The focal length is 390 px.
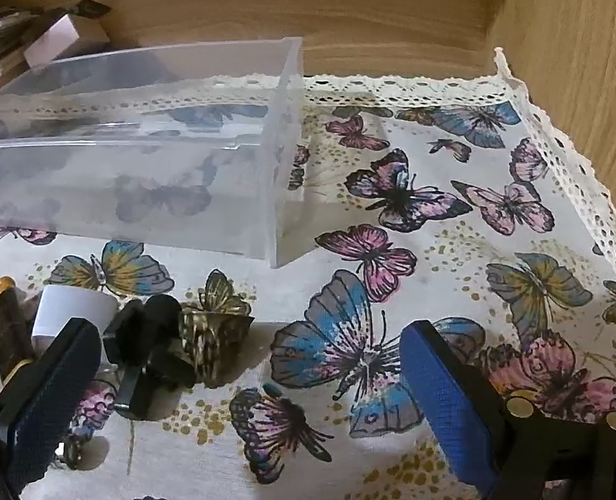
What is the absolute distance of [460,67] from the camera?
39.6 centimetres

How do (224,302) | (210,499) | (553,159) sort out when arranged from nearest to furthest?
(210,499), (224,302), (553,159)

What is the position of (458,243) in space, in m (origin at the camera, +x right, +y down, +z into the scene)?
(0.088, -0.003, 0.218)

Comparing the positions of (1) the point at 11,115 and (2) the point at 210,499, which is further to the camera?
(1) the point at 11,115

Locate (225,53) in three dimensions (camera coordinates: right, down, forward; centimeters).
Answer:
(-6.2, -15.7, 28.1)

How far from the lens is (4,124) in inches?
10.05

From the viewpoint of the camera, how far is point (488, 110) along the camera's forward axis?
32.3cm

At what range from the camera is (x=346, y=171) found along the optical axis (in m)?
0.268

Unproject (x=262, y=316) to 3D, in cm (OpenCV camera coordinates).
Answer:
(-2.1, 3.2, 18.6)

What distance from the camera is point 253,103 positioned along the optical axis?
342mm

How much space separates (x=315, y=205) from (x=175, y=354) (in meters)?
0.127

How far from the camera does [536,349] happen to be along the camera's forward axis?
165 mm

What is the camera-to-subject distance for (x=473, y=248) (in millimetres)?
210

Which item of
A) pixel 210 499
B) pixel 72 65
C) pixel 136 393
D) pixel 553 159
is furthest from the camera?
pixel 72 65

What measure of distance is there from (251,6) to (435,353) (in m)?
0.394

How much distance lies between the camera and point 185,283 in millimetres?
198

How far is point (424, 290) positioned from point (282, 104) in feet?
0.388

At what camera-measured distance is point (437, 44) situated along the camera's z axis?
38.1 cm

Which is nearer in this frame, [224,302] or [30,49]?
[224,302]

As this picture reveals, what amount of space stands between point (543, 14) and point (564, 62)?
2.02 inches

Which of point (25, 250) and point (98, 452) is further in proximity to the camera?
point (25, 250)

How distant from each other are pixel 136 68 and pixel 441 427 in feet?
1.131

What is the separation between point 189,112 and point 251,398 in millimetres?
274
